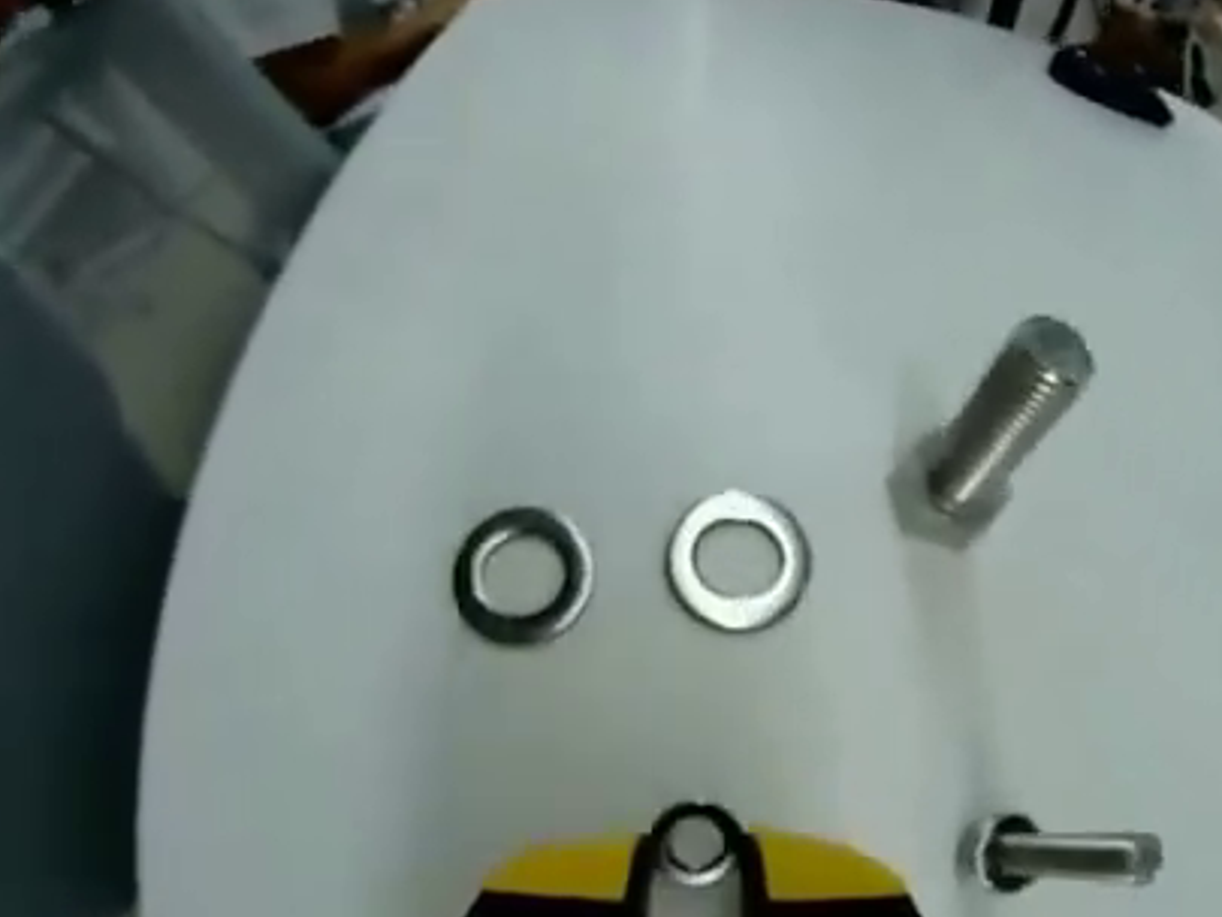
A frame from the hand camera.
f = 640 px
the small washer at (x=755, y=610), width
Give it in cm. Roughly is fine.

4

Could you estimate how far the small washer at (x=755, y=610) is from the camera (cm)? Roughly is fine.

15

